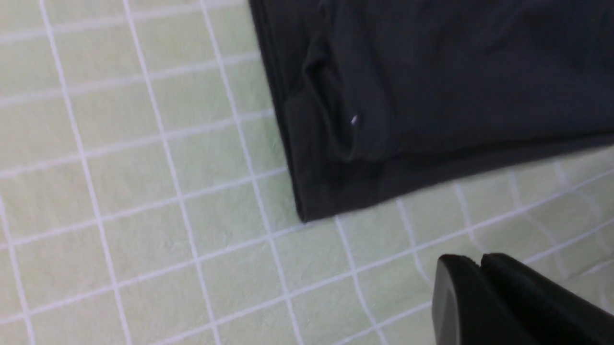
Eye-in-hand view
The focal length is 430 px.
the surface at 541,44 distance to camera (mm) = 330
the surface at 33,227 depth estimate (mm) = 250
camera proximity the surface at 567,237 vs the surface at 136,308 = surface at 136,308
camera depth of the surface at 370,152 (mm) = 259
the surface at 384,14 range from camera (mm) = 280
sensor-to-surface at 360,296 distance (mm) = 291
